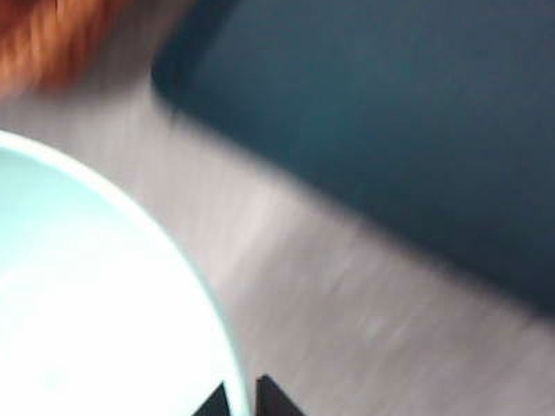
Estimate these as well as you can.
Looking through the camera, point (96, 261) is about 15 cm away.
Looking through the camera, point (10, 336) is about 16 cm away.
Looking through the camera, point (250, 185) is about 30 cm away.
